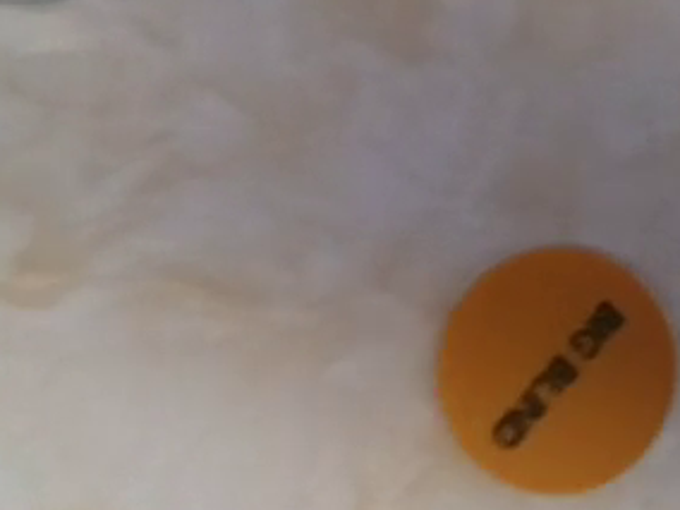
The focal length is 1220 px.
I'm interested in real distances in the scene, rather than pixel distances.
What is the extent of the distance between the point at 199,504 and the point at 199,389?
0.072 ft

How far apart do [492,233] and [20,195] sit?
0.299ft

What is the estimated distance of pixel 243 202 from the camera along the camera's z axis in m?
0.232

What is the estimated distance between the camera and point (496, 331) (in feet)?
0.776

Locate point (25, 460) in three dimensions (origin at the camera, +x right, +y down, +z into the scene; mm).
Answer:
(-59, 39, 227)

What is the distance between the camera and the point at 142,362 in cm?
23.0

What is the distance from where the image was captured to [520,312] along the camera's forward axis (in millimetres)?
237

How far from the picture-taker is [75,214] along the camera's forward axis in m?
0.228

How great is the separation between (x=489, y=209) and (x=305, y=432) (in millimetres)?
56

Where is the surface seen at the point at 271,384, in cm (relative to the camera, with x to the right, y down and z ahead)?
(-1.3, 2.5, 23.3)

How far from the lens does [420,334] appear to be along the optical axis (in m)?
0.236

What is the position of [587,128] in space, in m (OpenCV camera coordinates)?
(0.050, -0.025, 0.241)

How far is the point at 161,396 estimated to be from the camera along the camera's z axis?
0.230 m

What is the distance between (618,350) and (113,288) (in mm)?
99

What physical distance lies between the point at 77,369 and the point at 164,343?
1.7cm

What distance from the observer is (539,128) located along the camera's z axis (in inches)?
9.44

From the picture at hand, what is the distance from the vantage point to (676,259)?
24.3cm

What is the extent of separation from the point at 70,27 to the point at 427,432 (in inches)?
4.09
